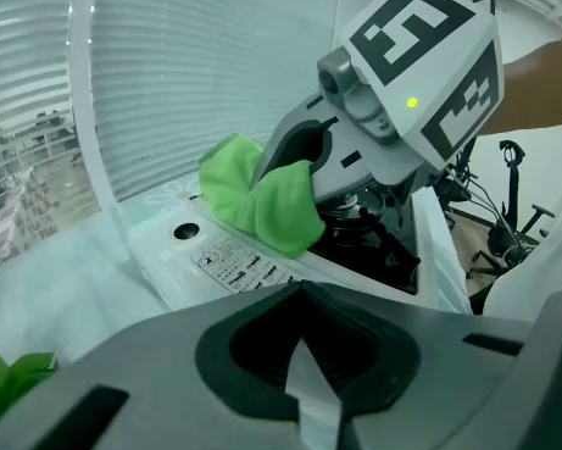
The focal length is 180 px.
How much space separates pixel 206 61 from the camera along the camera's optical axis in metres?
0.328

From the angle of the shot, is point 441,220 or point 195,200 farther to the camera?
point 441,220

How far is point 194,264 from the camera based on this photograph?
131 millimetres

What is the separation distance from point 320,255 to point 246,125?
0.556 m

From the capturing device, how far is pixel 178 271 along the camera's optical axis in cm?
12.7

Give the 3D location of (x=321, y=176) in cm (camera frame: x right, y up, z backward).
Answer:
(2.7, 3.2, -11.8)

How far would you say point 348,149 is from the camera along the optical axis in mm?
105

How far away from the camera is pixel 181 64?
287mm

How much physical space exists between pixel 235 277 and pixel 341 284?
0.073 m

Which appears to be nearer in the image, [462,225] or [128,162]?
[128,162]

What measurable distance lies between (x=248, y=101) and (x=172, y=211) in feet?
1.637

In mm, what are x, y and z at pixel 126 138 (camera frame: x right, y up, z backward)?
(-321, 161, -289)

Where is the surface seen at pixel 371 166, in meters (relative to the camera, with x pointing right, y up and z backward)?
(0.051, 0.032, -0.093)

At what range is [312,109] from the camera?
12.6 centimetres

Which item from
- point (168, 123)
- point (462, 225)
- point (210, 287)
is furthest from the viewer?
point (462, 225)

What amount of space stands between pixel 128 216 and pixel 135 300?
182 millimetres

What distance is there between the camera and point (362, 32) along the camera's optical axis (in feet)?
0.199

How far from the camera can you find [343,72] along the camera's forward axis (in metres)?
0.078

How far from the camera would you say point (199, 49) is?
0.965ft

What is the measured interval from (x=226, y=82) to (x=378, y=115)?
508mm

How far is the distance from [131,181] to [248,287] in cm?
39.6

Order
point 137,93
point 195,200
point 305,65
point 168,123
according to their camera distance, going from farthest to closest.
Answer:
1. point 305,65
2. point 168,123
3. point 137,93
4. point 195,200
